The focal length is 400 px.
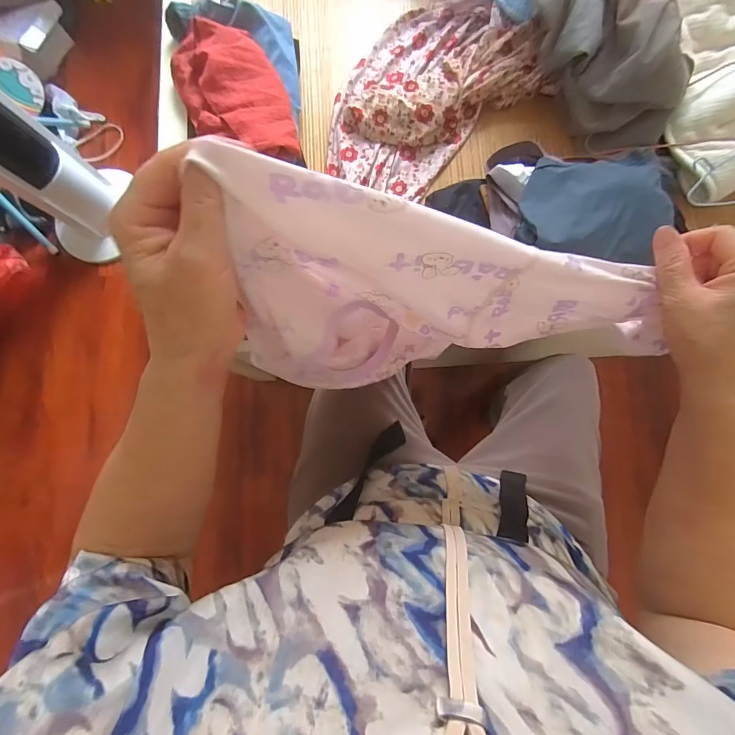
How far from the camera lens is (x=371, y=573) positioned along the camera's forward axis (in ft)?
0.95

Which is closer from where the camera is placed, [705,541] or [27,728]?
[27,728]

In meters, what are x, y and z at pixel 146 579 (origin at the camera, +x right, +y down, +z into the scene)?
(-0.148, 0.143, 0.276)

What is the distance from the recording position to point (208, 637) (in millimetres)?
240

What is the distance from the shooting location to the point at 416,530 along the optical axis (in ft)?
1.07

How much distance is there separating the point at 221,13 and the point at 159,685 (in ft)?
3.03

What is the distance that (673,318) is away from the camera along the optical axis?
29.2 centimetres

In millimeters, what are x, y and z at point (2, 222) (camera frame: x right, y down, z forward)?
(-1071, -428, 1200)

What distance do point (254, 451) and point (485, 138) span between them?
2.970 ft

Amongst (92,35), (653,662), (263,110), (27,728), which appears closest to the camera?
(27,728)

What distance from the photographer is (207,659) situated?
234 millimetres

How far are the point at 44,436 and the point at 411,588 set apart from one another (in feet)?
4.54

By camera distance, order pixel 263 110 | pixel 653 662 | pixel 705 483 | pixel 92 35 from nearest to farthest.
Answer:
pixel 653 662
pixel 705 483
pixel 263 110
pixel 92 35

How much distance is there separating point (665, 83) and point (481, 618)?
80.1 centimetres

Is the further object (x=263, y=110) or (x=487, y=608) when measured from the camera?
(x=263, y=110)

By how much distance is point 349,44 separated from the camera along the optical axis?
0.79 metres

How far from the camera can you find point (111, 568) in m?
0.28

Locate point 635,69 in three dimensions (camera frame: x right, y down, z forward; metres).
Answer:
(0.418, -0.463, 0.611)

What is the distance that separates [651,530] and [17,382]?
1.51 metres

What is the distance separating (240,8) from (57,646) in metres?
0.91

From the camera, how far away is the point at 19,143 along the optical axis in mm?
953

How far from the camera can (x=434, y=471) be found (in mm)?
460

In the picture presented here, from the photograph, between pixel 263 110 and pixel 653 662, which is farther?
pixel 263 110
